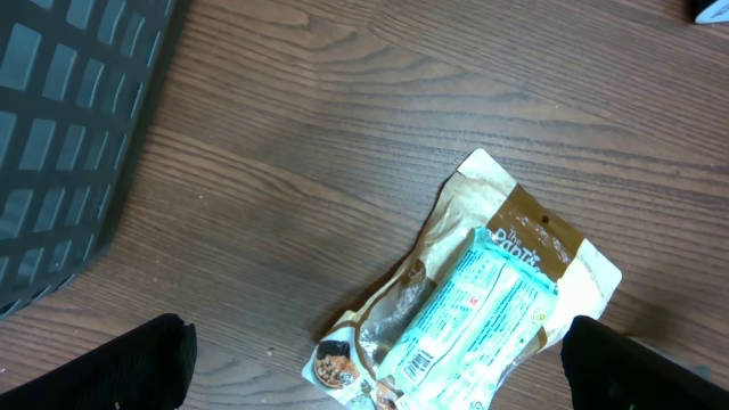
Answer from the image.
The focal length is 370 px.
Prompt: I need to point straight at the barcode. How much left/right, how much up/down?
a: right: 3.7 cm, up: 13.9 cm
b: right: 3.7 cm, down: 13.9 cm
c: left: 3.7 cm, down: 13.9 cm
d: left: 3.7 cm, up: 13.9 cm
Response: b

Prompt: How far should the end effector advance along its axis to be level with the barcode?
a: 24.0 cm
b: 11.0 cm
Response: b

